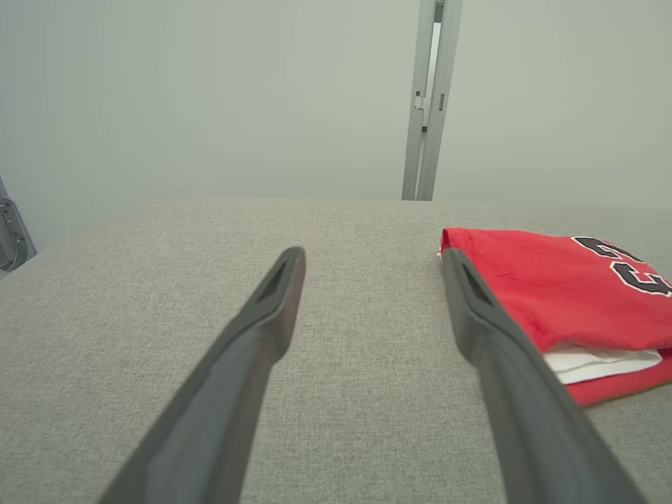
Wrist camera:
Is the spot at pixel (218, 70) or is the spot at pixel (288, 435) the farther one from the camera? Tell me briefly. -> The spot at pixel (218, 70) sits farther back.
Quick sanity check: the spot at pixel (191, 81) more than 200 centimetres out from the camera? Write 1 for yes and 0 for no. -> 0
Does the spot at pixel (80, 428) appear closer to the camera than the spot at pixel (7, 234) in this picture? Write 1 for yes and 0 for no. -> 1
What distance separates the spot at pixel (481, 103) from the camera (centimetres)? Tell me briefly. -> Somewhere near 73.7 centimetres.
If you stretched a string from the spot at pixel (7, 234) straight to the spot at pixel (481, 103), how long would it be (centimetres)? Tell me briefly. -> approx 126.9 centimetres
